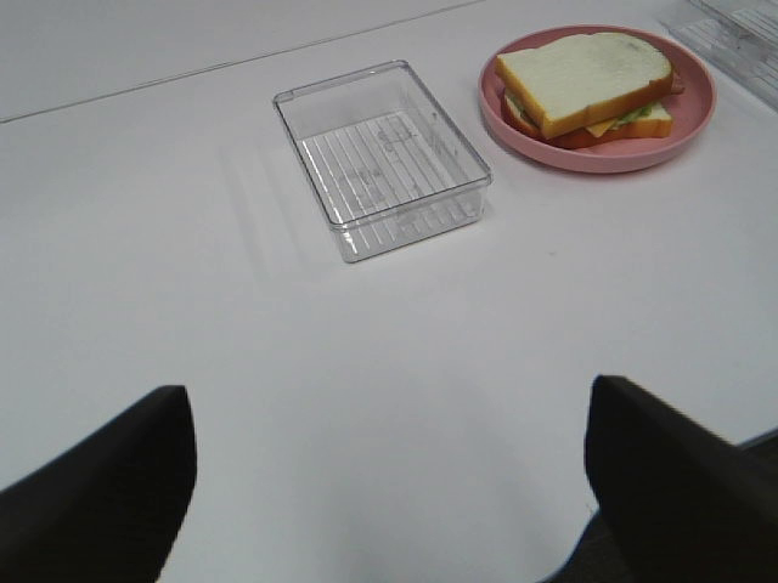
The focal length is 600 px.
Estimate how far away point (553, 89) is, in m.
0.526
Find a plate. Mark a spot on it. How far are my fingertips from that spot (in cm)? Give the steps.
Where the fingertips would meet: pixel (386, 422), depth ≈ 12.1 cm
Plate: pixel (693, 108), depth ≈ 54.7 cm
Ahead = object depth − fingertip depth = 54.7 − 12.1 = 42.6 cm
Right of the fingertips ≈ 27.7 cm
Down from the fingertips ≈ -17.3 cm
Distance = √(ahead² + right² + down²) = √(42.6² + 27.7² + (-17.3)²) = 53.7 cm
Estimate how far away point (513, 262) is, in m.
0.465
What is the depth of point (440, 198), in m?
0.455
